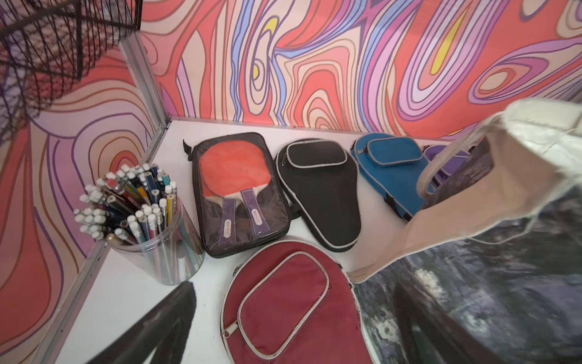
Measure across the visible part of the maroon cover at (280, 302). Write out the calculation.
Real size ≈ 19.9 cm
Edges: (224, 302), (355, 302)
Apparent size = 355 - 224 = 131 px
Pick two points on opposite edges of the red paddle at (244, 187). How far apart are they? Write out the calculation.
Real size ≈ 11.4 cm
Edges: (218, 196), (270, 179)
Apparent size = sqrt((270 - 218)^2 + (196 - 179)^2) = 55 px
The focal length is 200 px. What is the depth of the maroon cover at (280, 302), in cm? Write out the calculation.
Depth = focal length * real size / apparent size = 200 * 19.9 / 131 = 30.4 cm
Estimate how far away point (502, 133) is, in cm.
19.7
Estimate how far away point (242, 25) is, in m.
0.452
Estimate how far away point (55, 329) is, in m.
0.295
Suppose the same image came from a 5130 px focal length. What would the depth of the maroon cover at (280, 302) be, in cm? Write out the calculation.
Depth = focal length * real size / apparent size = 5130 * 19.9 / 131 = 779.3 cm
